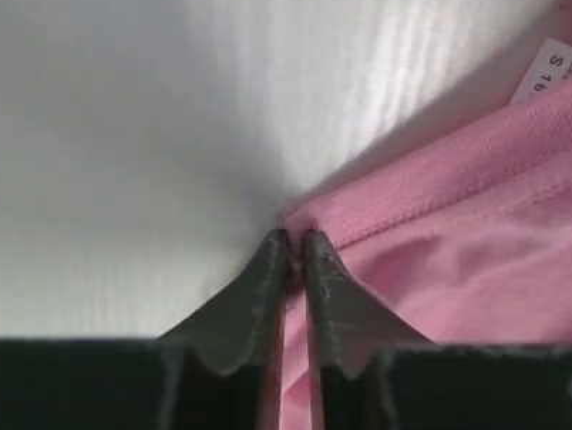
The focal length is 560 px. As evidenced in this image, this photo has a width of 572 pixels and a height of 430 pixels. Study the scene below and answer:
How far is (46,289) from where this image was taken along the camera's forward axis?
0.149 metres

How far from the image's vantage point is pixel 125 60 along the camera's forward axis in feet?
0.394

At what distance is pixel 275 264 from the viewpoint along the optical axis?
0.118 metres

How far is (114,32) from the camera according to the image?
0.116 metres

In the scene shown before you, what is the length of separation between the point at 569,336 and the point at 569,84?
0.080 meters

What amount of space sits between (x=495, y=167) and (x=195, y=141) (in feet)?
0.243

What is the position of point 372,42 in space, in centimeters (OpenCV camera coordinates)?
(2.0, -4.0, 12.5)

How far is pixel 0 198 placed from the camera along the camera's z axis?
134 mm

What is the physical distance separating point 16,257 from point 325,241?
0.078 metres

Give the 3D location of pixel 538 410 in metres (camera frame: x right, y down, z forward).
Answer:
(0.015, 0.011, 0.032)

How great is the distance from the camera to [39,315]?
0.503ft

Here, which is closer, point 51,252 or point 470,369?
point 470,369

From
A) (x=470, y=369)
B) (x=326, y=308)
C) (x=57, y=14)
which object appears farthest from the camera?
(x=57, y=14)

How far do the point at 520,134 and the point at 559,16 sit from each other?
0.029 meters

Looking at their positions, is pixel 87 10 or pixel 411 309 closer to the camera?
pixel 87 10

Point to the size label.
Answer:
(547, 73)

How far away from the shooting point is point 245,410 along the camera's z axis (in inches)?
2.02

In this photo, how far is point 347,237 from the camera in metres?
0.144
